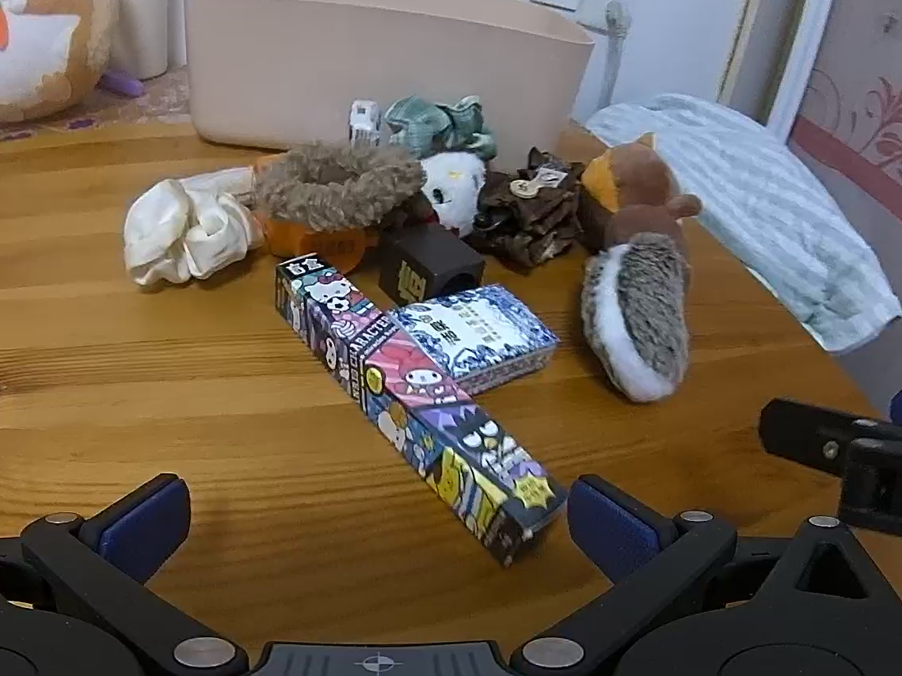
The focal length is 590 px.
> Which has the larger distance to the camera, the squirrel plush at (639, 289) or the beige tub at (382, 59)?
beige tub
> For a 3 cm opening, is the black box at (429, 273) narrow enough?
No.
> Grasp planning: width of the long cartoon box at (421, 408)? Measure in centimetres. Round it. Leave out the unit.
4
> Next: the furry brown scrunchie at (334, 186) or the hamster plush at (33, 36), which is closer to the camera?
furry brown scrunchie
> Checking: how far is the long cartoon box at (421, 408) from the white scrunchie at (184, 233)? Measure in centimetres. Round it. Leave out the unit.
14
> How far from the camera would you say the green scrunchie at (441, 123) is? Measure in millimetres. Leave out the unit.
344
